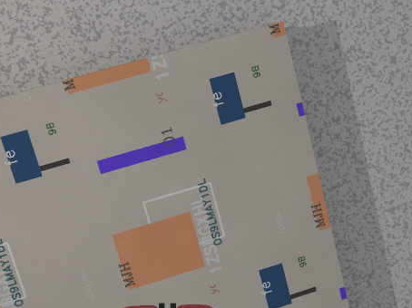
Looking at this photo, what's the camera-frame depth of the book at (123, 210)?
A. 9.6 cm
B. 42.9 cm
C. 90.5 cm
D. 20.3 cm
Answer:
D
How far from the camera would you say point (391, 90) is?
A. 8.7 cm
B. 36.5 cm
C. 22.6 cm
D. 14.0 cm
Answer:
C
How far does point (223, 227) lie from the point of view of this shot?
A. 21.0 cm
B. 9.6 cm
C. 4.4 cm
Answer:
A
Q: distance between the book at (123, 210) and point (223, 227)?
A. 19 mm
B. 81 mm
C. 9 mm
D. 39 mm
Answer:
D
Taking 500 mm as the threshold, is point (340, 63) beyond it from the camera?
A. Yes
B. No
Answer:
B
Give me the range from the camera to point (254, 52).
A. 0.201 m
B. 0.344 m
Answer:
A
